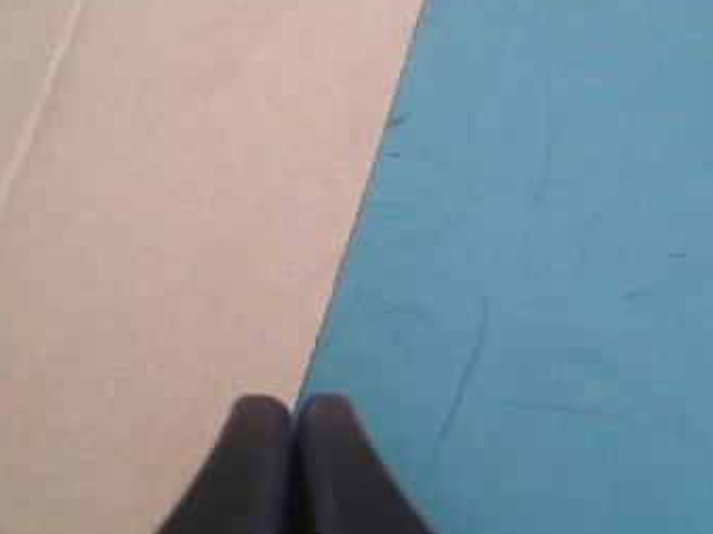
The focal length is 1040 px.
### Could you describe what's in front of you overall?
I see a plain tan surface on the left meeting a blue surface on the right along a slanted edge. The blue side has some dark marks on it, and a pale line crosses the upper left corner of the tan side. Two dark gripper tips are close together at the bottom, and no separate objects are lying on either surface.

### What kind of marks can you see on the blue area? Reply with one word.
Scuffs

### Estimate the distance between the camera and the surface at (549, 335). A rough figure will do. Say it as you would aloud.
thirty centimetres

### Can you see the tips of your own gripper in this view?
Yes, my two dark gripper tips are in view.

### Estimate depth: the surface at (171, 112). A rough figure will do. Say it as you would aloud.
thirty centimetres

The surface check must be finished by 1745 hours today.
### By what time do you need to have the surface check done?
I need to have it done by 1745 hours.

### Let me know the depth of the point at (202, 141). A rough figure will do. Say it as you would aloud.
thirty centimetres

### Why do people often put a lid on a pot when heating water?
A lid keeps heat and steam in, so the water boils sooner.

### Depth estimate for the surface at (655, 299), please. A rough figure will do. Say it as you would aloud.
thirty centimetres

